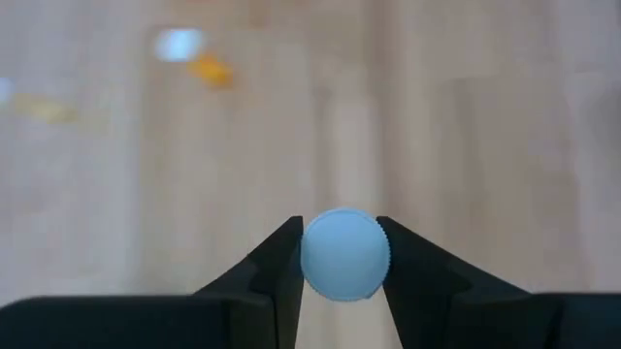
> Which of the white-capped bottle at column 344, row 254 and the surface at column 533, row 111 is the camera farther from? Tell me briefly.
The surface at column 533, row 111 is further.
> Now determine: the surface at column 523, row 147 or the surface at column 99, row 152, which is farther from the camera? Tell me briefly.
The surface at column 99, row 152 lies farther out.
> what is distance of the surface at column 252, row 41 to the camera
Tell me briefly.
Close to 288 mm.
